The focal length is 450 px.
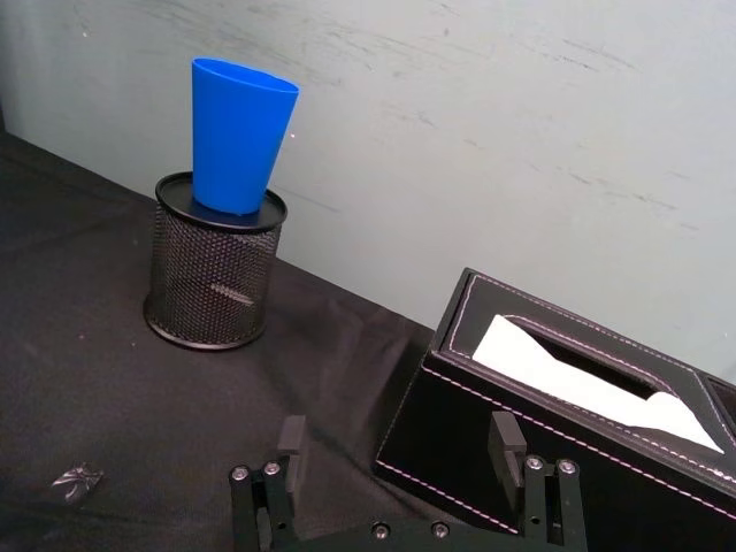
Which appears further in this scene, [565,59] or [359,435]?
[565,59]

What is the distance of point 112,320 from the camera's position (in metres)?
0.308

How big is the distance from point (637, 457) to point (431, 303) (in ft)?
1.822

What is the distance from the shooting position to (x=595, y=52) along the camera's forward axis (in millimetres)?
555

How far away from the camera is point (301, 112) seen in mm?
698

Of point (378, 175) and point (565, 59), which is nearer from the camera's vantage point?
point (565, 59)

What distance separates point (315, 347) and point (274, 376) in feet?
0.156

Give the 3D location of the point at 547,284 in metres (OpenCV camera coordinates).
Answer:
(0.274, 0.012, 0.686)

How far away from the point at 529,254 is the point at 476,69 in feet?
0.895

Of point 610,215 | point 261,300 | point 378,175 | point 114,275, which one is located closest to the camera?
point 261,300

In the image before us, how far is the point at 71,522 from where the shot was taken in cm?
19.7

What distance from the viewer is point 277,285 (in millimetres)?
409

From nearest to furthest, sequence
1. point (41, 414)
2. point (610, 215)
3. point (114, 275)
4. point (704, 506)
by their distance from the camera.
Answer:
1. point (704, 506)
2. point (41, 414)
3. point (114, 275)
4. point (610, 215)

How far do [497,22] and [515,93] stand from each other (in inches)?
3.58

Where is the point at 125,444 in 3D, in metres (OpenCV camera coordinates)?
(-0.126, 0.088, 0.235)

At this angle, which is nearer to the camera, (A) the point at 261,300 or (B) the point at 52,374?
(B) the point at 52,374

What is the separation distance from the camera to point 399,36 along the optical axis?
2.017ft

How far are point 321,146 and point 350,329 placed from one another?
0.414 m

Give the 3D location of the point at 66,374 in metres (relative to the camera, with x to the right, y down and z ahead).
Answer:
(-0.175, 0.057, 0.260)

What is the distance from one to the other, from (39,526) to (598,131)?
0.663m

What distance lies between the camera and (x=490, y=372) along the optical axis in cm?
22.2

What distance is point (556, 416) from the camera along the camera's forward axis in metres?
0.212

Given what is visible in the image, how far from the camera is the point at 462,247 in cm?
70.4
